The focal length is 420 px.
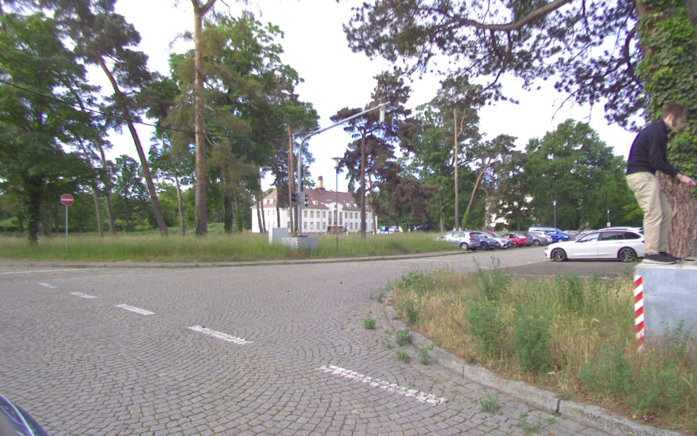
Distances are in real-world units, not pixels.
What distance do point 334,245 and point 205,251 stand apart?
6.79 m

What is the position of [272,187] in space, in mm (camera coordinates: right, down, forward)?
(-13638, -5462, 76506)

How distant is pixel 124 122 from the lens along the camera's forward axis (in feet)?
89.3

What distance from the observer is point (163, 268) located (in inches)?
747

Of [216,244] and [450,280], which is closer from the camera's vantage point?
[450,280]

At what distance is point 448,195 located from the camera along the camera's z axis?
79.3m

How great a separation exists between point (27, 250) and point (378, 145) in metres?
25.5

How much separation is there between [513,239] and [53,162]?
116ft

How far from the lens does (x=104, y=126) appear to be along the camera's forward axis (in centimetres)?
2976

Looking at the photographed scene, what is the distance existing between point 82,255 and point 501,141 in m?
72.2

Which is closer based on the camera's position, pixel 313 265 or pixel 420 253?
pixel 313 265

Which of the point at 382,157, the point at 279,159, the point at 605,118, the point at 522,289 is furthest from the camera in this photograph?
the point at 279,159

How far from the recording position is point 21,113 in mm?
23044

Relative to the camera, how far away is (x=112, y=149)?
55200mm

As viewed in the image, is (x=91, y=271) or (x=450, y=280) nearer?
(x=450, y=280)

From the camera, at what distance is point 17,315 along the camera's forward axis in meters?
7.56

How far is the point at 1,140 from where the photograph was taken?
21.0 m

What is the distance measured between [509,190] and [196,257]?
68053mm

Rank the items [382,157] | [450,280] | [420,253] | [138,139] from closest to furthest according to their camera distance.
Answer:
[450,280], [420,253], [138,139], [382,157]

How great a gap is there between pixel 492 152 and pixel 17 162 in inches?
2768

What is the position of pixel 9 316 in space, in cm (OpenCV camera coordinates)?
(-592, 167, 746)

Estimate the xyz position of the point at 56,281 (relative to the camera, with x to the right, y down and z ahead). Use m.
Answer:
(-9.05, 1.92, 13.22)

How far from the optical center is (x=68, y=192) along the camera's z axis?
80.7ft
